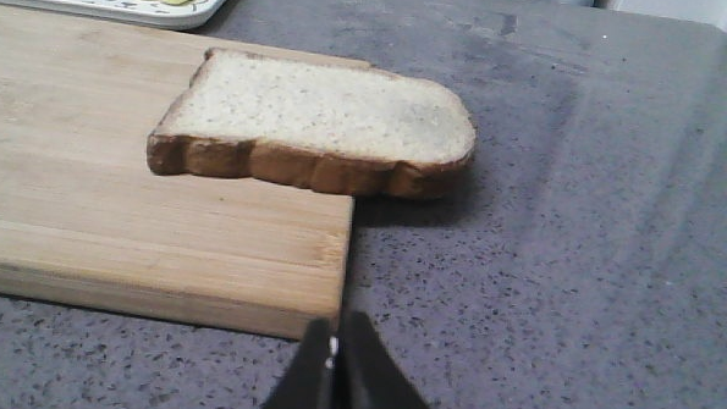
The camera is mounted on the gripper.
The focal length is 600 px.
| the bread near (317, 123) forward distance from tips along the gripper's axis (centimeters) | 16 |
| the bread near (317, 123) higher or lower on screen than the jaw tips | higher |
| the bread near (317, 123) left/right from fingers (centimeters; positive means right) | -1 |
